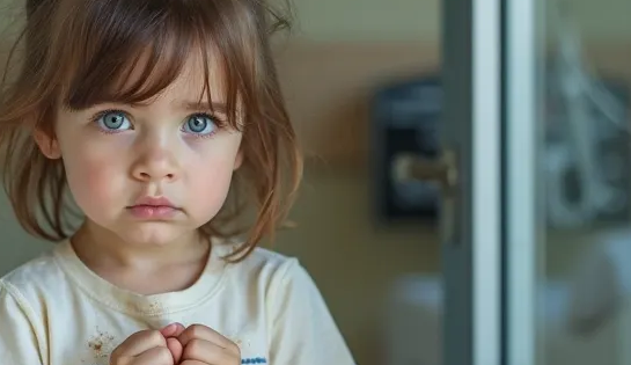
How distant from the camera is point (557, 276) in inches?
73.3

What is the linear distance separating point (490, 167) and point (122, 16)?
1.77ft

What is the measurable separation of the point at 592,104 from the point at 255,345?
1640mm

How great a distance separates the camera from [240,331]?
3.05 feet

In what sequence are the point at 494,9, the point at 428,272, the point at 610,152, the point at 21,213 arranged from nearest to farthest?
1. the point at 21,213
2. the point at 494,9
3. the point at 610,152
4. the point at 428,272

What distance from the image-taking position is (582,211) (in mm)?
2346

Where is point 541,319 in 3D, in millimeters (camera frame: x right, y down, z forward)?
(273, 165, 1501)

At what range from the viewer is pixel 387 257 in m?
2.80

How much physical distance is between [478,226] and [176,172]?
1.65ft

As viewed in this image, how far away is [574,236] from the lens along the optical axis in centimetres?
219

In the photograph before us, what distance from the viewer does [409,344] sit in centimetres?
243

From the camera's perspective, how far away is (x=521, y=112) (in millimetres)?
1330

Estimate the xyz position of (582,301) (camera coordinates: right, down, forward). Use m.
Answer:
(0.43, 0.19, 1.98)

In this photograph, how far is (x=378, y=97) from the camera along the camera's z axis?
2.75 metres

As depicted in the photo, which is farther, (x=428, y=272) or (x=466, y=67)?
(x=428, y=272)

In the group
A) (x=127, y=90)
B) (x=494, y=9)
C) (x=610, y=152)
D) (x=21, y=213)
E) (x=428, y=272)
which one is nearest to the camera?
(x=127, y=90)

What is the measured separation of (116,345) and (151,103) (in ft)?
0.60

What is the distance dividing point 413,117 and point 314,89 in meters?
0.24

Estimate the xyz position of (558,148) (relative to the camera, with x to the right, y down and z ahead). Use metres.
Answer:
(0.46, -0.06, 2.33)

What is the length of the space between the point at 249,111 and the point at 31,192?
237 millimetres

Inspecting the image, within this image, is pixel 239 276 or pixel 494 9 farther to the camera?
pixel 494 9

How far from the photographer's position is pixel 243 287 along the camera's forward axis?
950 millimetres

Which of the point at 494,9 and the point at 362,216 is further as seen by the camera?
the point at 362,216
